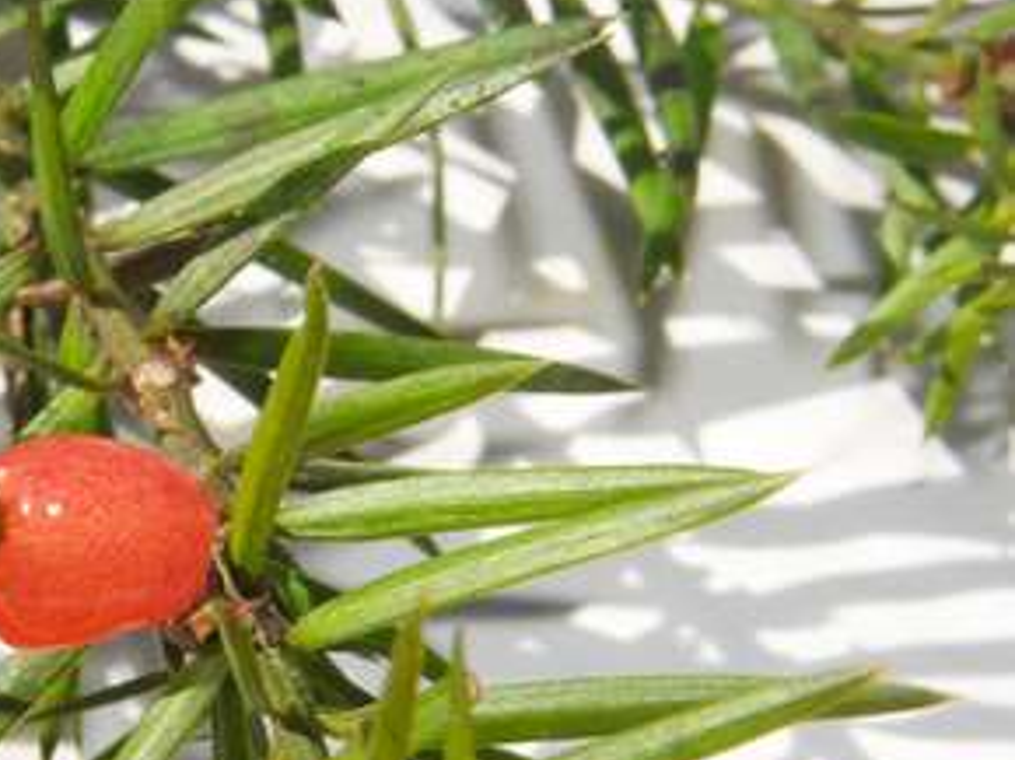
I'd like the distance from the camera to the red fleshy berry at (92, 541). (Unit: centimetres) Just the number.
11.5

If I'm looking through this camera, how far away is the green needle leaf at (607, 709) in centimetres? Just the number.
11.8

Give me the range from the camera to the point at (43, 509). (Unit: centimetres) Just the number.
11.6

I'm wondering how far the green needle leaf at (607, 709) is from the red fleshy berry at (92, 541). (Unit: centimetres) Just the number.
2.1

